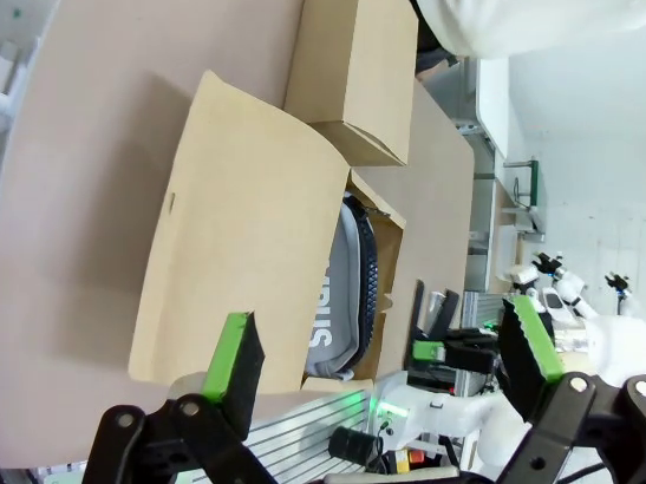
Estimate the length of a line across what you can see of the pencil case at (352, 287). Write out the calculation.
True span: about 18.9 cm
Edges: (332, 377), (368, 218)
Span in pixels = sqrt((368 - 332)^2 + (377 - 218)^2) = 163 px
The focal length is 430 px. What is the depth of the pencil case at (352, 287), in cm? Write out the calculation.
Distance = focal length * true span / span in pixels = 430 * 18.9 / 163 = 49.9 cm
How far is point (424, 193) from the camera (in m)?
0.901
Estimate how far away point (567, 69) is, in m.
2.701
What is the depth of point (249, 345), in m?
0.123
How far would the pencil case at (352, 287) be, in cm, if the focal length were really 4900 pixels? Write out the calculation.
Distance = focal length * true span / span in pixels = 4900 * 18.9 / 163 = 568.2 cm
